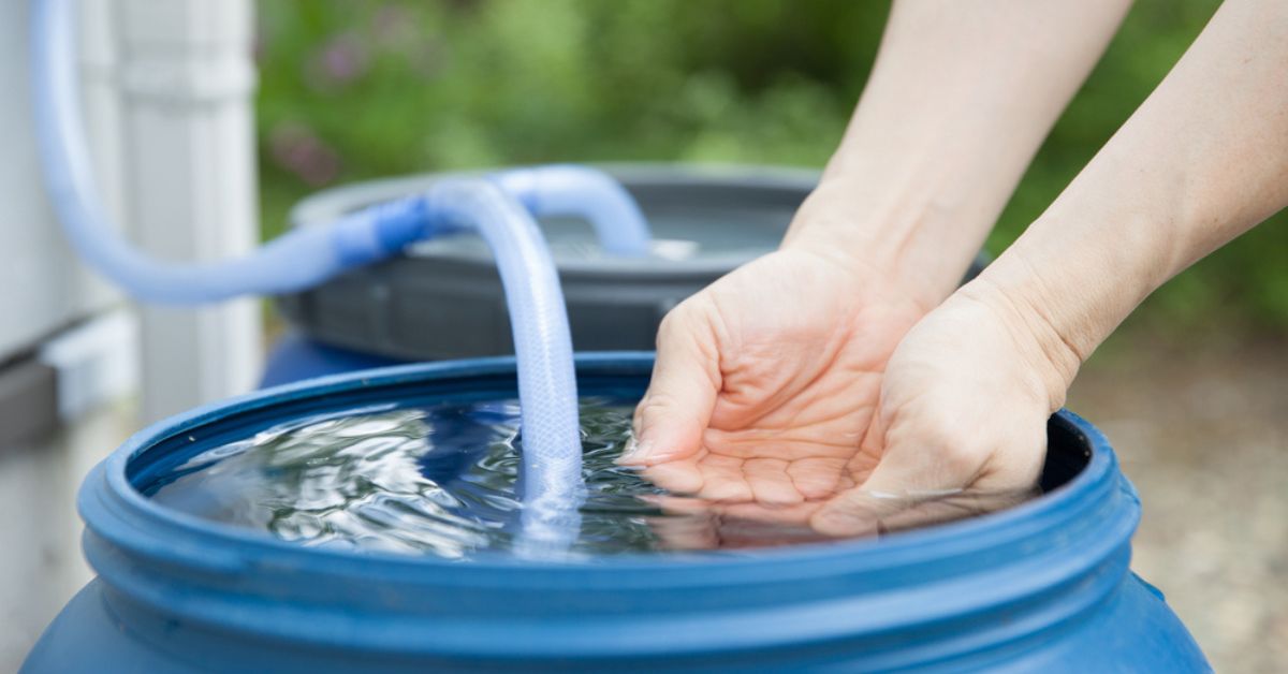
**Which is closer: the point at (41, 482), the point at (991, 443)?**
the point at (991, 443)

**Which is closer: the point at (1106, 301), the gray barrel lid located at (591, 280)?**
the point at (1106, 301)

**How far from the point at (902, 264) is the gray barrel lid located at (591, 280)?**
0.197 m

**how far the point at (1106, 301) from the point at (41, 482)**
0.938 m

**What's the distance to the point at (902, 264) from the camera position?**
1.088 m

